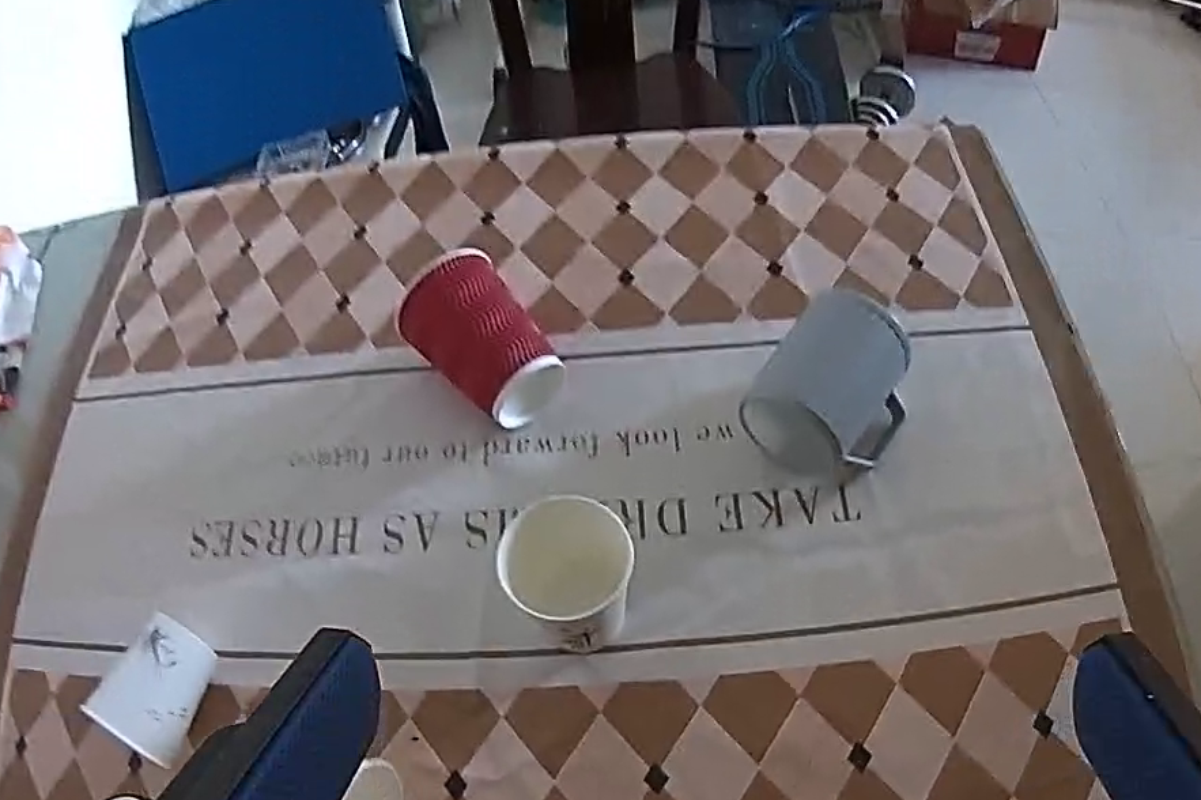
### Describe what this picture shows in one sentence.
Several cups, some lying on their sides, sit on a table with a diamond-patterned cloth, seen from above between two dark blue gripper fingers.

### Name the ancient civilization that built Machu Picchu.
Machu Picchu was built by the Inca.

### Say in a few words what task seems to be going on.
Picking up or arranging cups

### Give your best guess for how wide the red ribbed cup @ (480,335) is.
It measures about 75 mm.

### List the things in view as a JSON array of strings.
["red ribbed cup", "grey mug", "upright white paper cup", "white paper cup on its side", "table with diamond-patterned tablecloth", "gripper fingers", "dark wooden chair", "blue panel", "red box"]

